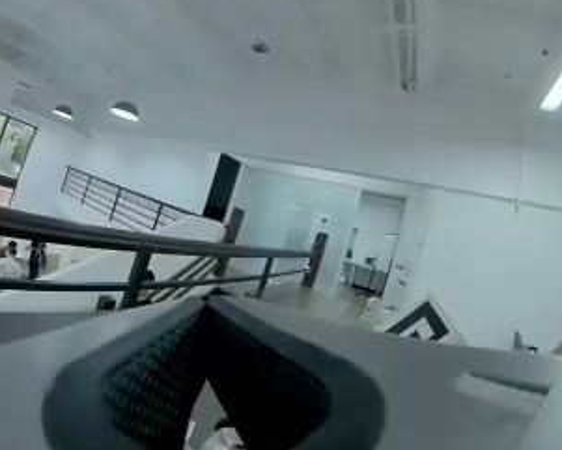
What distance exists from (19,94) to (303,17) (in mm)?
5985

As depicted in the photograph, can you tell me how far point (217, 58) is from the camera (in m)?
3.973

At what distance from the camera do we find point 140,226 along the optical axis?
16.567 feet

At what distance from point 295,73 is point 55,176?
5.772 m

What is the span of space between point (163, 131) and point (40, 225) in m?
4.900

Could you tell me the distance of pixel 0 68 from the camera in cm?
326.2

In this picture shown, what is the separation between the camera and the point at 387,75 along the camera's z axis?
3.657 metres

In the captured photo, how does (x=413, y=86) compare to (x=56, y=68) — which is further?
(x=56, y=68)

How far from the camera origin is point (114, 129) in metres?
5.318

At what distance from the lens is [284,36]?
127.46 inches

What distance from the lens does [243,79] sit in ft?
14.328

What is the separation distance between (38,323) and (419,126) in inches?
166.53

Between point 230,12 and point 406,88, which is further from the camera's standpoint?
point 406,88

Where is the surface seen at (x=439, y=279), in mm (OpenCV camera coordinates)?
(2138, 772, 3810)

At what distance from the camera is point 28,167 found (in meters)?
4.581

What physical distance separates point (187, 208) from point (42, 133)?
404.8 cm

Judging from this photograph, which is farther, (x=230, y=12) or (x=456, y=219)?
(x=456, y=219)

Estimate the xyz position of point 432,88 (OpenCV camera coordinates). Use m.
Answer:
(2.164, -1.737, 3.513)

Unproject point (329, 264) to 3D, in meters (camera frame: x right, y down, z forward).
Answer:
(0.890, 0.721, 5.364)

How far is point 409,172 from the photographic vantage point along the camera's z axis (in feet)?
12.085

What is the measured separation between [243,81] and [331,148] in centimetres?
193.9
